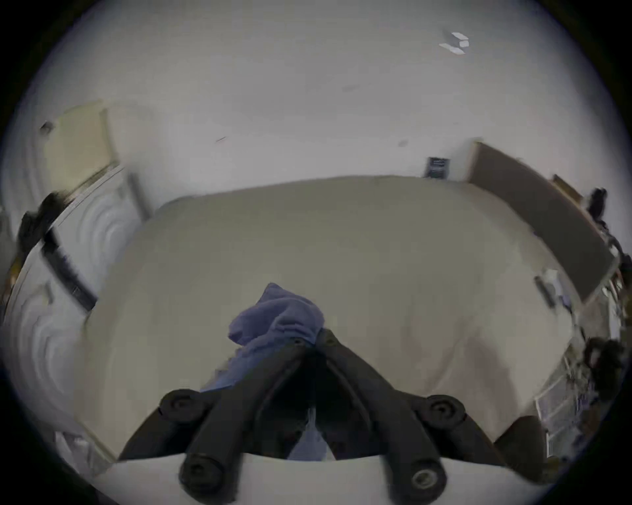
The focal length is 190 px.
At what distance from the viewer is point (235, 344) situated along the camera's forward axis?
1.018 ft

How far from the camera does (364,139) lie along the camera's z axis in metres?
0.846

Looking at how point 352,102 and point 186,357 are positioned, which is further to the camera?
point 352,102

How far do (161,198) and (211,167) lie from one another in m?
0.410

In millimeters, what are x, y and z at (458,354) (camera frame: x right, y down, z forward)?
(284, 204, 266)

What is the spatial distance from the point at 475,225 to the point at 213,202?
1167 millimetres

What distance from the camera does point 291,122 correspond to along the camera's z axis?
0.747 metres

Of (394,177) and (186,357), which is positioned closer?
(186,357)

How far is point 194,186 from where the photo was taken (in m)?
0.860

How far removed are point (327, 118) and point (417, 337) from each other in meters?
0.946

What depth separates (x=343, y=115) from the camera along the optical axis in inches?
29.56

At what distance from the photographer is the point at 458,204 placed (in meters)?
0.707

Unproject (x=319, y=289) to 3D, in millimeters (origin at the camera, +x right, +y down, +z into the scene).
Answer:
(6, 79, 403)

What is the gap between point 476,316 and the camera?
31.9 cm

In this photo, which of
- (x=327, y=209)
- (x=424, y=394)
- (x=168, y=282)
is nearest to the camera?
(x=424, y=394)

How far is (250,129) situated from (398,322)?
0.971 meters

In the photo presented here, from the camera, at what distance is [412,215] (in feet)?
2.047

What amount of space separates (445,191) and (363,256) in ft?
2.440

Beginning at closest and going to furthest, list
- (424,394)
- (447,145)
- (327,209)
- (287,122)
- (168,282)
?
(424,394) < (168,282) < (327,209) < (287,122) < (447,145)

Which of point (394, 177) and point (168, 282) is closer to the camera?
point (168, 282)

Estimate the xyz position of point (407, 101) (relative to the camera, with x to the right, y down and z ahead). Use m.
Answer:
(0.484, -0.814, 0.701)

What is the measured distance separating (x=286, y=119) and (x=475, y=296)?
3.283 feet

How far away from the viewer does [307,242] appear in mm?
524
